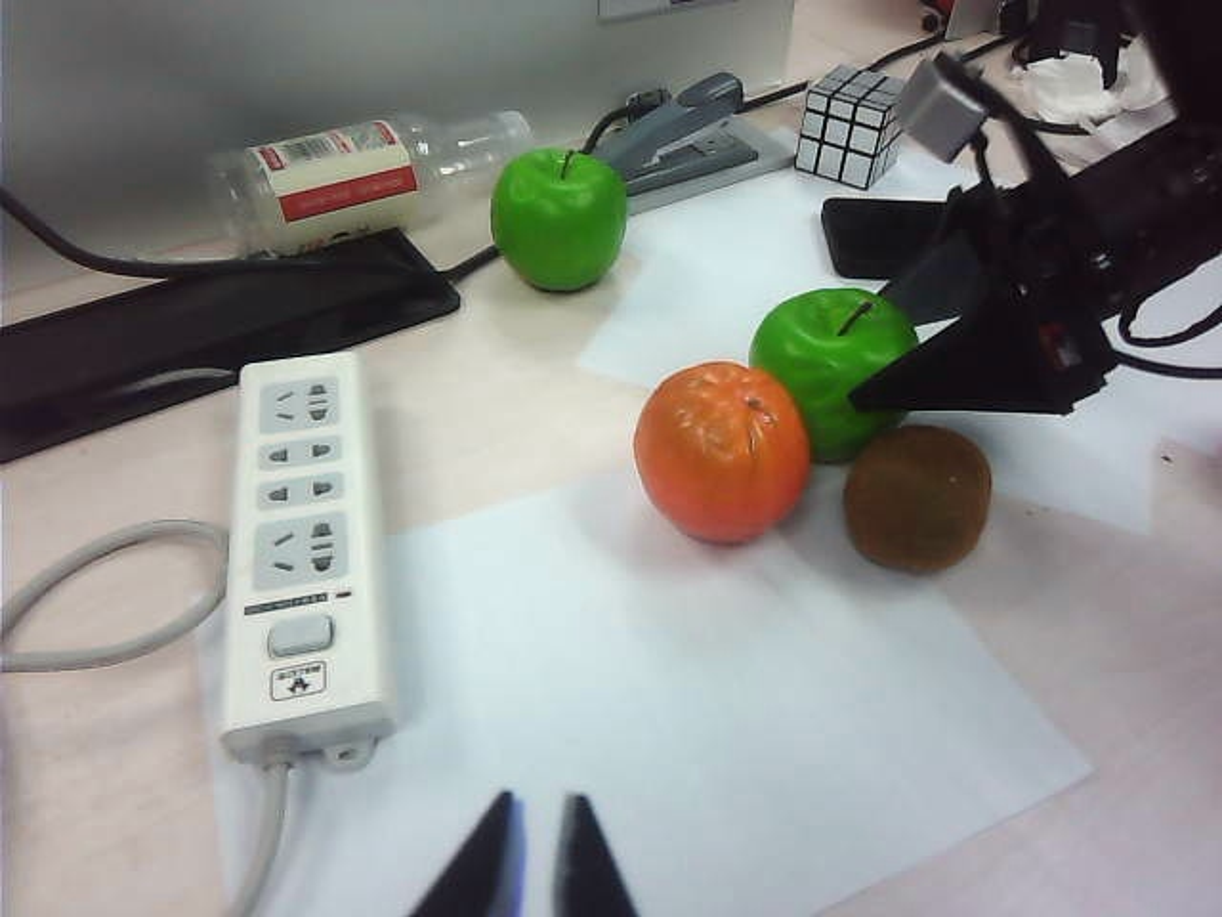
(1) Would the kiwi located at column 921, row 501 go between two walls 3 cm apart?
Solution: No
(2) Along the viewing direction, how far away is the white paper located at column 688, row 726, in cm? Answer in a sentence.
Solution: The white paper located at column 688, row 726 has a depth from the camera of 33.2 cm.
(3) i need the depth for the stapler located at column 682, row 134
(Unit: cm) Answer in a sentence.
Solution: The camera is separated from the stapler located at column 682, row 134 by 60.2 cm.
